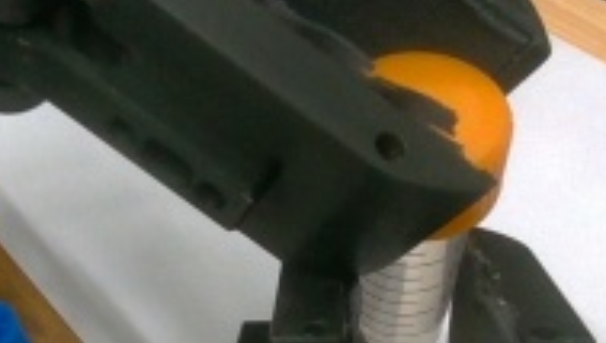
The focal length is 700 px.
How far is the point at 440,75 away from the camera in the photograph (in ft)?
0.234

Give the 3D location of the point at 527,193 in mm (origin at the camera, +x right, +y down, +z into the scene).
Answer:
(110, 11, 337)

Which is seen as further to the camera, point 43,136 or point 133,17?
point 43,136

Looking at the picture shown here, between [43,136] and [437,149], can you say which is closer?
[437,149]

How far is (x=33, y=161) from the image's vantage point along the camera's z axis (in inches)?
13.96

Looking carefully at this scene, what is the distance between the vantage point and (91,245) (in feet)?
1.032

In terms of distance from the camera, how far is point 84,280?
0.300 metres

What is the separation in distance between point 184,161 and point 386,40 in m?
0.027

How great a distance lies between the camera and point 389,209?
5.6 cm

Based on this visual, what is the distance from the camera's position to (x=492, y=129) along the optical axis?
67mm

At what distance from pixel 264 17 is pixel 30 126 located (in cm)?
34.7

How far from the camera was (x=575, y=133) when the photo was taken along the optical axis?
1.213ft

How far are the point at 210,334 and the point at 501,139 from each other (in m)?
0.229

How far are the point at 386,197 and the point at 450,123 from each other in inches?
0.62

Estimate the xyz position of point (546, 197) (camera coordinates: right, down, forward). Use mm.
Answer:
(119, 13, 335)

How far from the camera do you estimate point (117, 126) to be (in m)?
0.063

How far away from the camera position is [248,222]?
68 millimetres

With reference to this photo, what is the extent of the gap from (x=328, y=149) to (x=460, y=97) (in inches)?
0.82

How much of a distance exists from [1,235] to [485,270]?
0.892ft

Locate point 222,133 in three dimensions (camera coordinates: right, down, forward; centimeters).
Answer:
(-0.6, -0.3, 5.8)

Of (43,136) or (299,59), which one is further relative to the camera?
(43,136)
